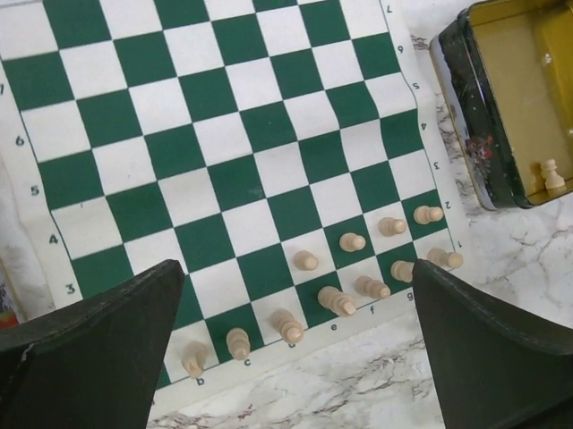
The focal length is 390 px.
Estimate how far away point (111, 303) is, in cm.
9.8
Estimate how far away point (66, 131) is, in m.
0.276
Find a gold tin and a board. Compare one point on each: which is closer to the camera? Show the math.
Gold tin: pixel (539, 63), depth: about 37.7 cm
Board: pixel (215, 129), depth: about 30.1 cm
Compare the depths: 30.1 < 37.7
Closer: board
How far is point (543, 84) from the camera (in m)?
0.377
